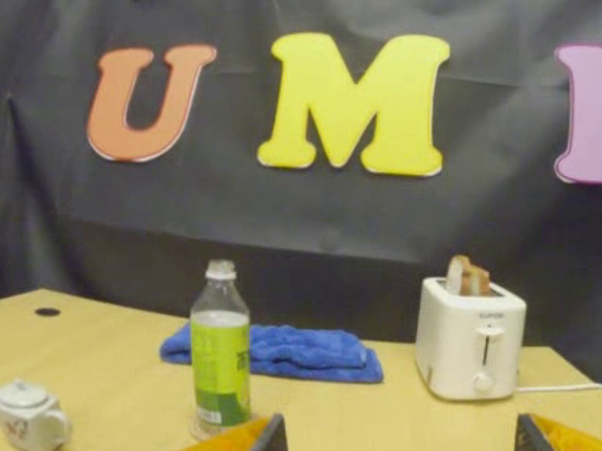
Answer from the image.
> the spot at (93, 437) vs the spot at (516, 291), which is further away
spot at (516, 291)
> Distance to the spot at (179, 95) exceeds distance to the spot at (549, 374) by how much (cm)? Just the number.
39.2
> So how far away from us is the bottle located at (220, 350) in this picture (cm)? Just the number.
44.1
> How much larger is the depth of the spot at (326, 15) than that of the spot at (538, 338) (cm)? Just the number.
17.5
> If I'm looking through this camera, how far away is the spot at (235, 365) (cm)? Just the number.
44.8
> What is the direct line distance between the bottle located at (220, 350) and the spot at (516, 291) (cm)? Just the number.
54.9
